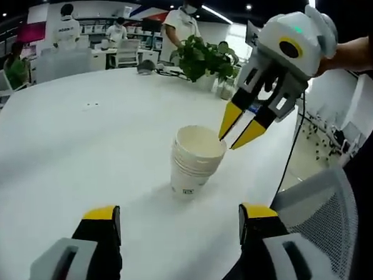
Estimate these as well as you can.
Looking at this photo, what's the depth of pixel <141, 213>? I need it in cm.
21.9 cm

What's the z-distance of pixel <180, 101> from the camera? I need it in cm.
62.9 cm

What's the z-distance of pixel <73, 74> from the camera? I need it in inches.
29.5 in

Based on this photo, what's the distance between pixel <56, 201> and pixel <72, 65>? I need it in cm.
99.0 cm

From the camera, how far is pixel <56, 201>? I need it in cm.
17.7 cm

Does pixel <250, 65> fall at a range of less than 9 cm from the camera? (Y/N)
N

